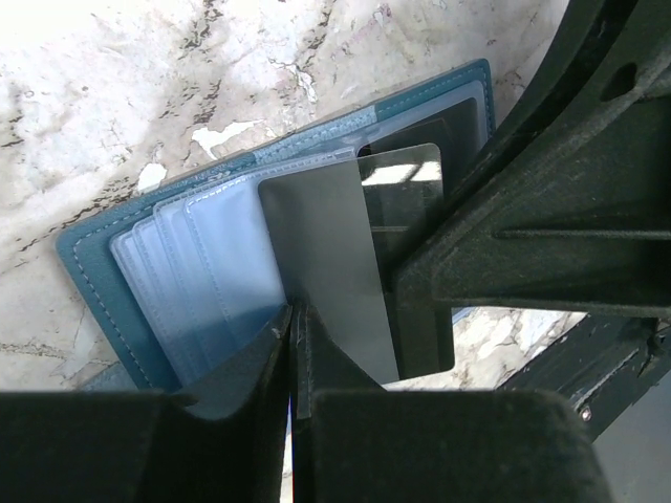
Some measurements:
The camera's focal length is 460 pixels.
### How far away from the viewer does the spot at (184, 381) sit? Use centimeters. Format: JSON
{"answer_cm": 13.5}

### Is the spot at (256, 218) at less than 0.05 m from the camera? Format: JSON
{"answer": false}

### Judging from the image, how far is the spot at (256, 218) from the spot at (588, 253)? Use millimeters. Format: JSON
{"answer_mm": 98}

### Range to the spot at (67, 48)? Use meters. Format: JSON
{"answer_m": 0.101}

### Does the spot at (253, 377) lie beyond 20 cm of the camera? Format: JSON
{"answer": false}

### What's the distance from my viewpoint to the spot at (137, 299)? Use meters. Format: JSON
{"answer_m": 0.121}

